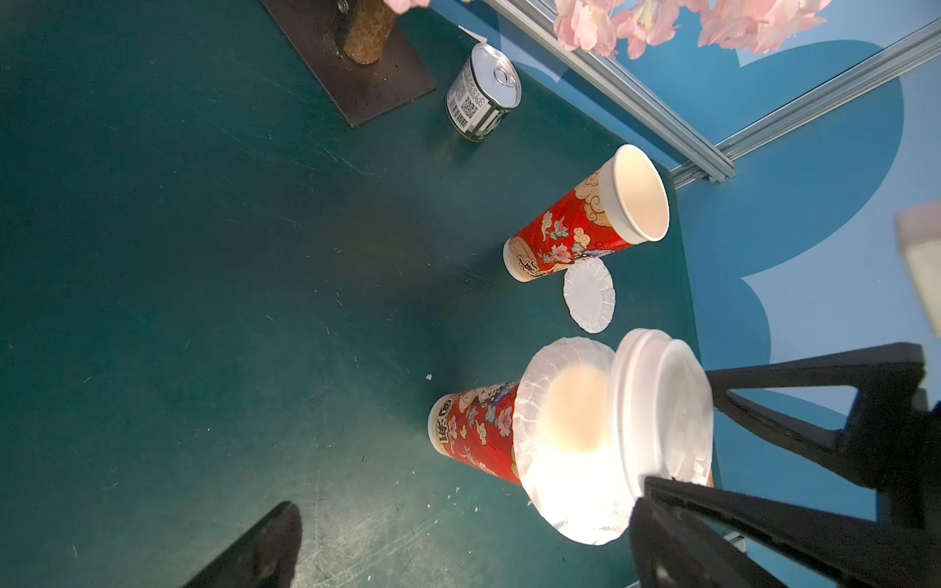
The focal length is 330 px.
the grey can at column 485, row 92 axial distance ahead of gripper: 382mm
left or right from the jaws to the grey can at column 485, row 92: right
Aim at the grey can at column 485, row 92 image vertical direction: up
